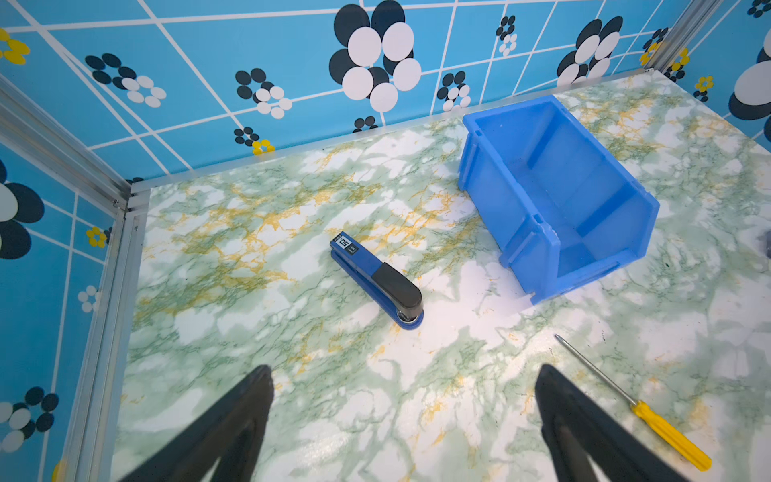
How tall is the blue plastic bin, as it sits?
111 millimetres
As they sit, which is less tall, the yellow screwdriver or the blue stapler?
the yellow screwdriver
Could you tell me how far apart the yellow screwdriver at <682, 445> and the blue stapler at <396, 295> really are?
328 millimetres
